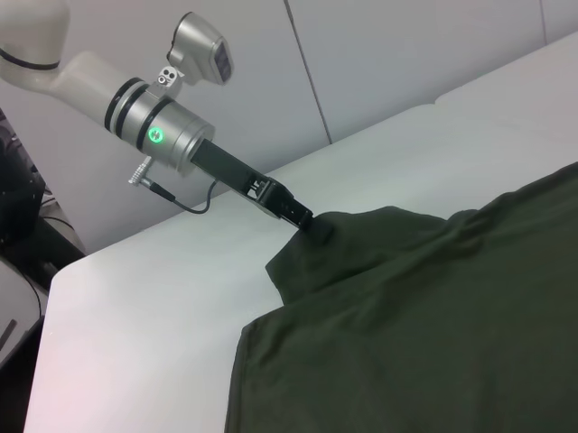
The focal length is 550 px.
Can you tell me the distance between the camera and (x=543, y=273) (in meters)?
0.42

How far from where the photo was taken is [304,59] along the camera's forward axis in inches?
30.47

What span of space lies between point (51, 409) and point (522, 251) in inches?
16.67

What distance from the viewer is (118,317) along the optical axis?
58.1 cm

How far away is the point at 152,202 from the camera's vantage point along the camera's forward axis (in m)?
0.79

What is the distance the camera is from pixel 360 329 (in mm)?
430

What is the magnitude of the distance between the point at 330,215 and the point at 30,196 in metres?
1.16

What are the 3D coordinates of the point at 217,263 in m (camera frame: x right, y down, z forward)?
(-0.086, 0.051, 0.612)

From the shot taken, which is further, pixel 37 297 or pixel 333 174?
pixel 37 297

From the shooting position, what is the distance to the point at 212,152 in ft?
1.54

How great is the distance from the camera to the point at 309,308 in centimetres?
47.2

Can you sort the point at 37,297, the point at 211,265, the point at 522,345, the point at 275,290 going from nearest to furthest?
the point at 522,345, the point at 275,290, the point at 211,265, the point at 37,297

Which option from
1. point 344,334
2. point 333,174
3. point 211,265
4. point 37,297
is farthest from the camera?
point 37,297

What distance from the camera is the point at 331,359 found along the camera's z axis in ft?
1.35

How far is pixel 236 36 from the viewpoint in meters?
0.73

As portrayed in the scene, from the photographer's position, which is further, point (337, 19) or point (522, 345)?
point (337, 19)

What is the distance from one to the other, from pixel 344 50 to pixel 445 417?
22.69 inches

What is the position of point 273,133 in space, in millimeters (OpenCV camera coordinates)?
(-31, -125, 804)

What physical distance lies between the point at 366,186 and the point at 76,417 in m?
0.39

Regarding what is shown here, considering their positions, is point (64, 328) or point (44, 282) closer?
point (64, 328)

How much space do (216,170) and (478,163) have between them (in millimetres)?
302

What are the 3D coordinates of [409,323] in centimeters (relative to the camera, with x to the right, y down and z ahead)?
(8.8, 8.0, 41.8)

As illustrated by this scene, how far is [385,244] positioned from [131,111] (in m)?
0.26
